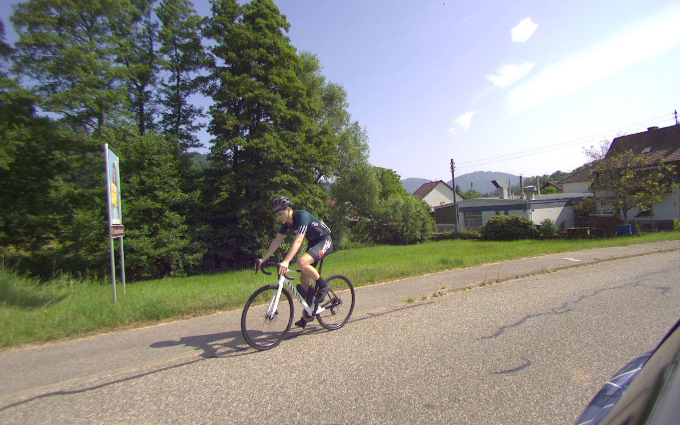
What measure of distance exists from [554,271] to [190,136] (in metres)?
24.4

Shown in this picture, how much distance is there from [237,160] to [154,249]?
33.9 feet

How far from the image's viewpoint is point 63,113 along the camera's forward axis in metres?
21.4

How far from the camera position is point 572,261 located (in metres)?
9.81

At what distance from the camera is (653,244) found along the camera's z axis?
14.3 metres

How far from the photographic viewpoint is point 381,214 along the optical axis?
46.6m

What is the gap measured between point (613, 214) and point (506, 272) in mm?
41572

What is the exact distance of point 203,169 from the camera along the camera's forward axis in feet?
95.4

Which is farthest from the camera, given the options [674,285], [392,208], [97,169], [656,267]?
[392,208]

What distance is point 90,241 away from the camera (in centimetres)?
2073

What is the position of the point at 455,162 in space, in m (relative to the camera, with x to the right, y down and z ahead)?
(15.93, -5.83, 46.44)

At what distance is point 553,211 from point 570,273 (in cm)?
4038

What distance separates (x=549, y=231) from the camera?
116 ft

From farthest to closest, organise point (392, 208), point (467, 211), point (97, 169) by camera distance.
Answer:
1. point (467, 211)
2. point (392, 208)
3. point (97, 169)

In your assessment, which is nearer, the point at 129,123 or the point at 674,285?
the point at 674,285

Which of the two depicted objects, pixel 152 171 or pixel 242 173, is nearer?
pixel 152 171

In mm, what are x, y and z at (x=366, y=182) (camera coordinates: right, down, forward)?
(3201, -2559, 36335)

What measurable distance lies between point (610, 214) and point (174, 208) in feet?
149

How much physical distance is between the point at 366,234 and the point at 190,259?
26299 mm

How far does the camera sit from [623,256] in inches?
436

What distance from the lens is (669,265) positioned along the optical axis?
31.2ft

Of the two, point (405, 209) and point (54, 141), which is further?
point (405, 209)

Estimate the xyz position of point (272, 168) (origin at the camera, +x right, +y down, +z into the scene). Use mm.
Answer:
(-4410, -2697, 24813)
